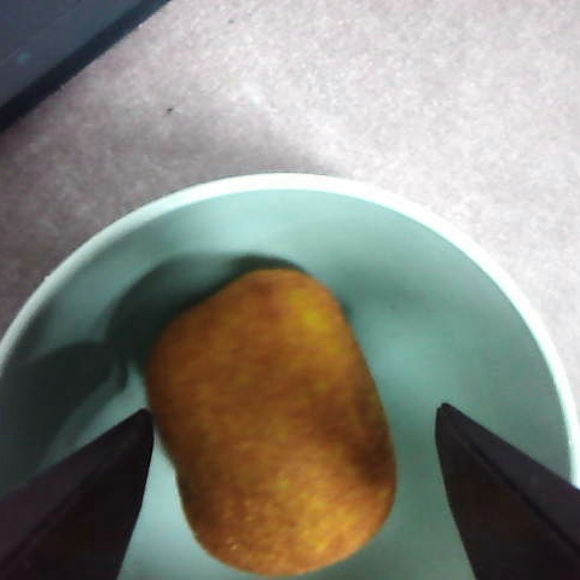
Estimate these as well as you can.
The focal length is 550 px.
If this photo were printed on thin paper and viewed from the front, which side would the bowl seen at [447, 331] be on, right or left?
Right.
Which side, left or right, should the arm veer to avoid clipping the bowl seen at [447, 331]?
Left.
